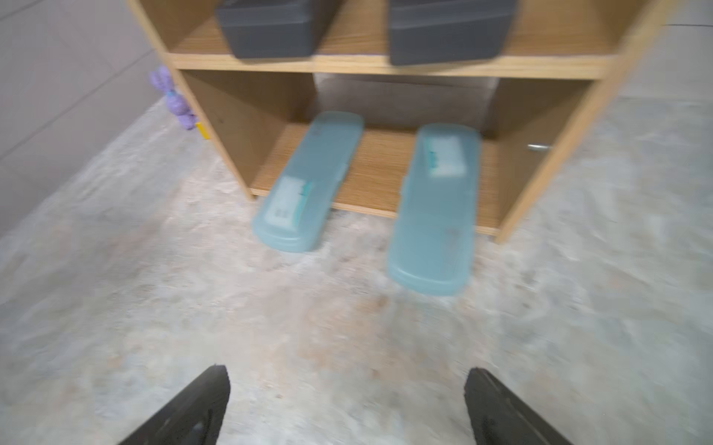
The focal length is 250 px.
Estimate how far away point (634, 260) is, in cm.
24.9
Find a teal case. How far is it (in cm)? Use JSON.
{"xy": [429, 261], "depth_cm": 23.4}
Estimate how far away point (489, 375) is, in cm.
8.6
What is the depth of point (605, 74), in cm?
13.7
